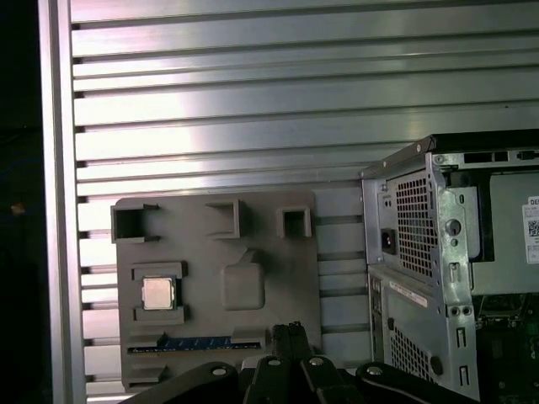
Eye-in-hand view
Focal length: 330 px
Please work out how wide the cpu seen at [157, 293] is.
The width across the cpu seen at [157, 293] works out to 3.5cm.

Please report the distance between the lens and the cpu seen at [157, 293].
The z-distance from the camera to the cpu seen at [157, 293] is 34.9cm.

